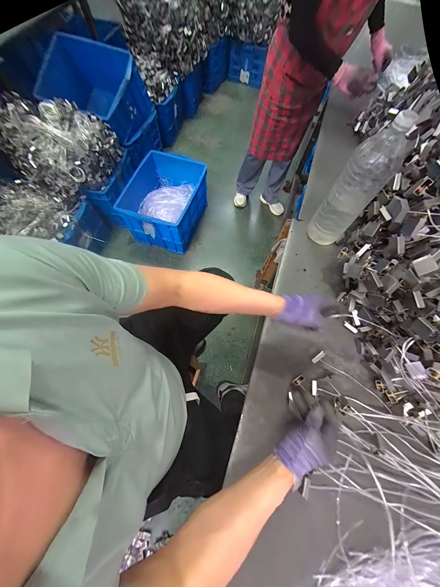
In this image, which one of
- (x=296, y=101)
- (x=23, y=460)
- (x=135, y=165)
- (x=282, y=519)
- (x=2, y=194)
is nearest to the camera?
(x=23, y=460)

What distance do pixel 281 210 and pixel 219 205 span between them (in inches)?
19.28

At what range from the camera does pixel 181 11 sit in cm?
138.0

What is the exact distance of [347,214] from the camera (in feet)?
1.682

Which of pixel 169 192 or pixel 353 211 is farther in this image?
pixel 169 192

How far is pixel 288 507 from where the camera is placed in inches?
18.89

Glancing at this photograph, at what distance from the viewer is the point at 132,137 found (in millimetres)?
1462

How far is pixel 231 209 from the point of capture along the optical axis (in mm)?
1598

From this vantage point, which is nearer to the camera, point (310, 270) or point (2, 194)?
point (310, 270)

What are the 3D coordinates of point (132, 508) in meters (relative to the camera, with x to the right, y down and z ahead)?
(-0.094, 0.233, 0.220)

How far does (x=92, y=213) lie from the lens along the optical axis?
1.272 meters

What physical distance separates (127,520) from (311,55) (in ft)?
4.582

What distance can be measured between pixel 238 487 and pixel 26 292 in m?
0.409

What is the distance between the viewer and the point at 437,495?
0.402 meters

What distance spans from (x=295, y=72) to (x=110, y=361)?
1264 mm

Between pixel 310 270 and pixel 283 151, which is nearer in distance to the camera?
pixel 310 270

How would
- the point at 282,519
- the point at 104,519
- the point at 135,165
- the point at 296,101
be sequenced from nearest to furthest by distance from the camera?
the point at 104,519 → the point at 282,519 → the point at 296,101 → the point at 135,165

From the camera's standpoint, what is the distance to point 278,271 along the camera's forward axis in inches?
23.64

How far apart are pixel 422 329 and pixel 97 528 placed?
512mm

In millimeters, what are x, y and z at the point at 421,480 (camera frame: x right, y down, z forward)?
(412, 382, 413)

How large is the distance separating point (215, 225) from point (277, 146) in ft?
2.100

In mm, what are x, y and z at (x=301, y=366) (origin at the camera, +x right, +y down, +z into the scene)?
(201, 180, 501)

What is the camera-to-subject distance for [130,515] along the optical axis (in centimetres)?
21.4
